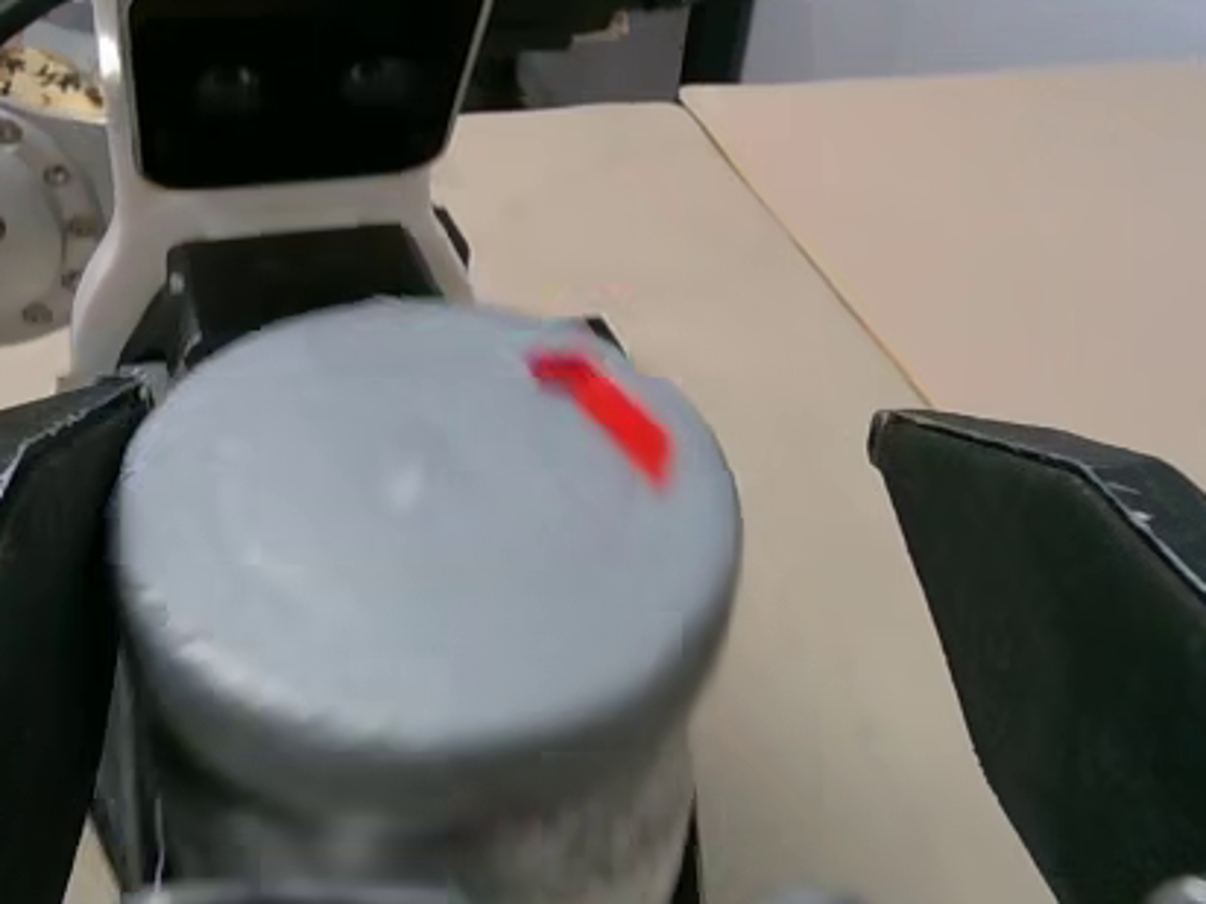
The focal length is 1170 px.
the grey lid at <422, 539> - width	4.4 centimeters
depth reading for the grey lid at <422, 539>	8.1 centimeters
